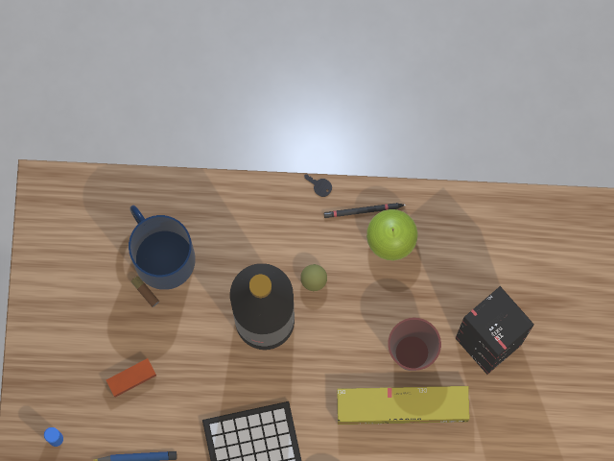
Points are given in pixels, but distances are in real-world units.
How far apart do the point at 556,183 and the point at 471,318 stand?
3.802 feet

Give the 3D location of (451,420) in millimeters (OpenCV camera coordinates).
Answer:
(210, 276, 3380)

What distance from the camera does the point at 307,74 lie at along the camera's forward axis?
4.39 meters

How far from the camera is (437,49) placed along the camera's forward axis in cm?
439.4

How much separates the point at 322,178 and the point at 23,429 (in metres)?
0.58

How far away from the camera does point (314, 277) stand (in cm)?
341.1

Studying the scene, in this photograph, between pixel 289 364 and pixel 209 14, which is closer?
pixel 289 364

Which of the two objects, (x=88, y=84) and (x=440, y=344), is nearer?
(x=440, y=344)

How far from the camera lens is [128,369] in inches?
134.13

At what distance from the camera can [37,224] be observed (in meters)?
3.47

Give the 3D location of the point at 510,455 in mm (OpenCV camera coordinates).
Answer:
(298, 329, 3400)

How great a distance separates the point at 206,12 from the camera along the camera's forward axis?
440.9 cm

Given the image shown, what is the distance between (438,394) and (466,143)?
106.6 cm

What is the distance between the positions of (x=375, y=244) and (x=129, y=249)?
360 mm

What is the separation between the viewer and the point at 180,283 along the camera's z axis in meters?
3.44

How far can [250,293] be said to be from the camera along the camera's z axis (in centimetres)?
315.2
